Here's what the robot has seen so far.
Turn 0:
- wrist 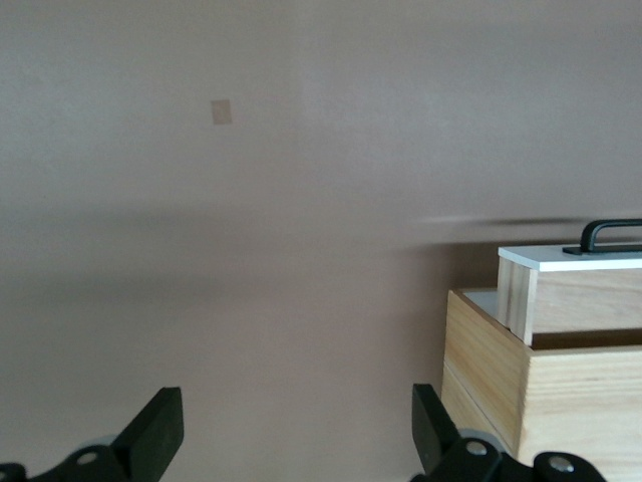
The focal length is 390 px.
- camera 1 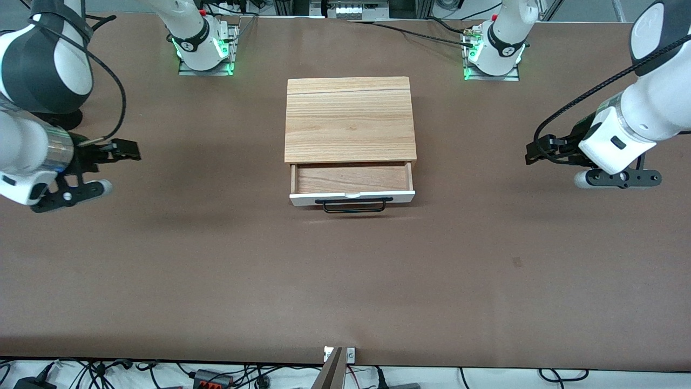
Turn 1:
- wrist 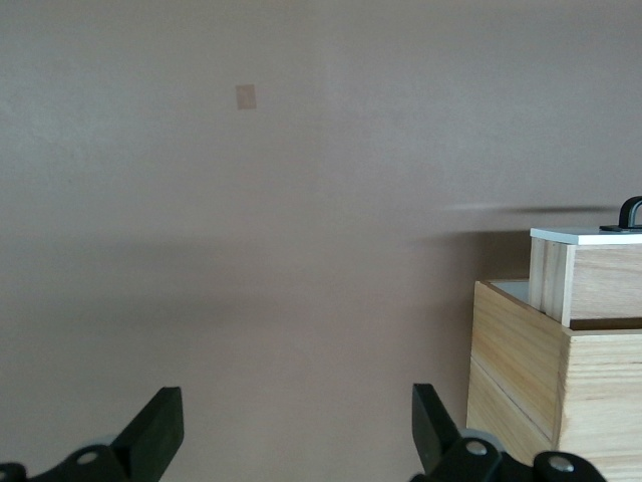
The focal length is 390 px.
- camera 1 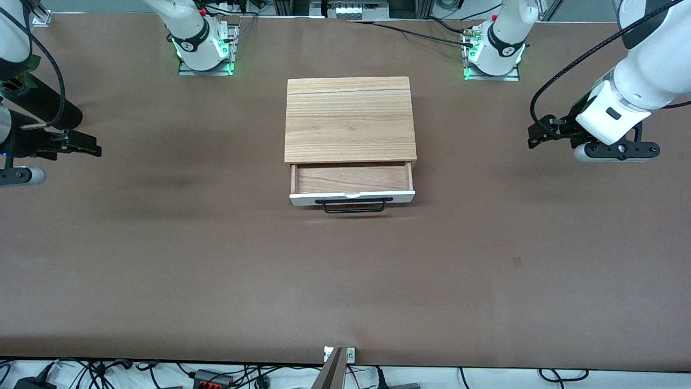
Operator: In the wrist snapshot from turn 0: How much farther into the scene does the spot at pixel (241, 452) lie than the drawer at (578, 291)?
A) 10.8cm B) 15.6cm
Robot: B
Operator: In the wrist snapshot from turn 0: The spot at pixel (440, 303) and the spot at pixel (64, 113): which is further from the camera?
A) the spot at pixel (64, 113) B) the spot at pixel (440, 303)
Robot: B
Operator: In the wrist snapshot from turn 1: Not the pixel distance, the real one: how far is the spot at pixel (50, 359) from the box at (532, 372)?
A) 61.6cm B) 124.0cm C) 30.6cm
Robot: A
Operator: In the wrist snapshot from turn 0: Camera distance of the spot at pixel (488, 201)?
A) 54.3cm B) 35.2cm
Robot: A
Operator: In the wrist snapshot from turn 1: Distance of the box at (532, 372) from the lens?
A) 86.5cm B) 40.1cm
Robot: B
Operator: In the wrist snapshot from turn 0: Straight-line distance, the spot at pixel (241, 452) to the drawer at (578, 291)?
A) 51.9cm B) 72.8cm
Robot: A
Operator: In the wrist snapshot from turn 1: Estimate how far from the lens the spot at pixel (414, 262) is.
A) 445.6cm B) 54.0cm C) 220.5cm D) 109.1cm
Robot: B
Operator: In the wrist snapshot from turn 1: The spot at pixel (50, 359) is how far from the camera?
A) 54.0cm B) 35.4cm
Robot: A
